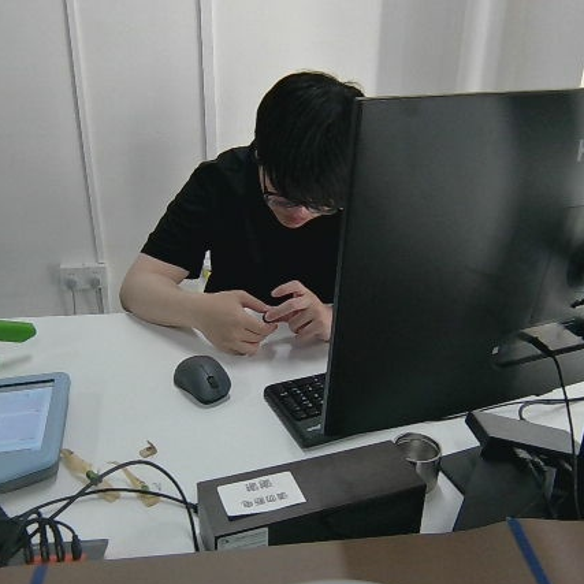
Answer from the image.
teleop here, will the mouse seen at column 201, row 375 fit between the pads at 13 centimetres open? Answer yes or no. Yes.
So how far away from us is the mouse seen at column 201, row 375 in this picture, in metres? 0.918 metres.
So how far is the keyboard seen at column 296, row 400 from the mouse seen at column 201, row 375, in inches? 5.7 inches.
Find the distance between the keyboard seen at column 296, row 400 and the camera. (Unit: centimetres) 88.4 centimetres.
